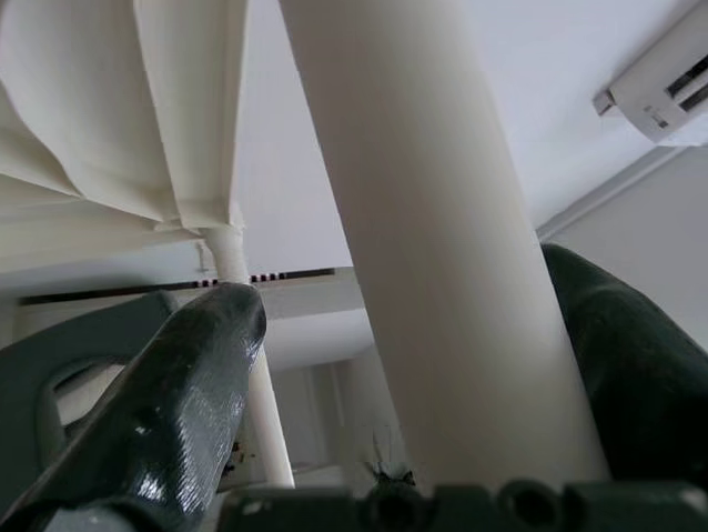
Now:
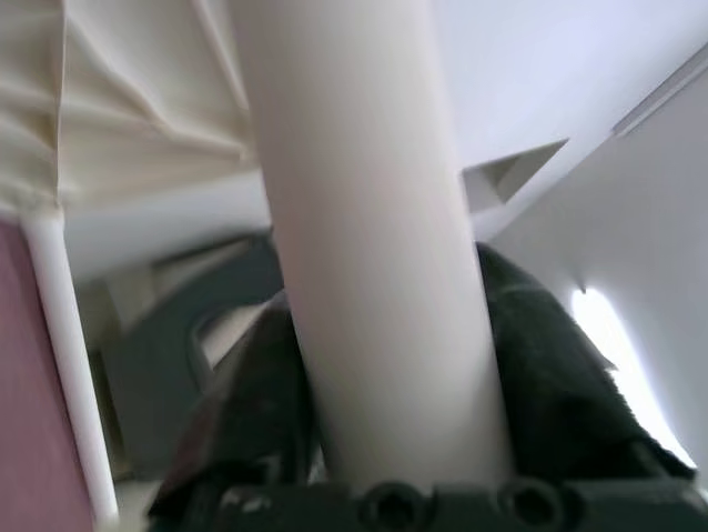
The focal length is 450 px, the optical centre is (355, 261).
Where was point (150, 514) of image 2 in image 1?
on the gripper
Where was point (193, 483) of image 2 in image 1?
on the gripper
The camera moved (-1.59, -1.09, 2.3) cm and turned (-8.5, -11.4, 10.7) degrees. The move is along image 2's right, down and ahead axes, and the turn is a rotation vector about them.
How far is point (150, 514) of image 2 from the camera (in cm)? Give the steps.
Match in image 1: it moves with the camera, so can't triangulate
Depth by eye ≈ 6.7 cm
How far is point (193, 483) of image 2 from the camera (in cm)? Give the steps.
Match in image 1: it moves with the camera, so can't triangulate
Depth by eye ≈ 6.9 cm
